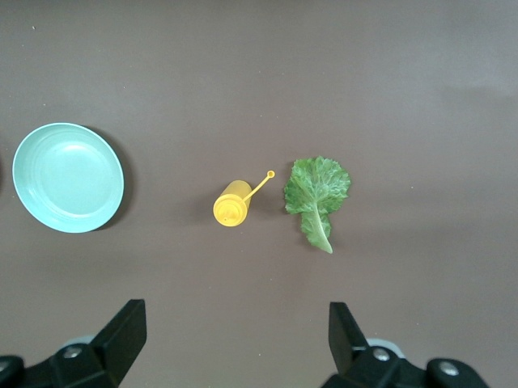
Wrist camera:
(1) After a quarter turn counterclockwise, is the yellow squeeze bottle near 232,204 above or below the green lettuce leaf?
Solution: Below.
(2) Suppose the green lettuce leaf stays put and the yellow squeeze bottle near 232,204 gets nudged away from it. Seen from the camera, does the yellow squeeze bottle near 232,204 slide left or right?
Solution: Left.
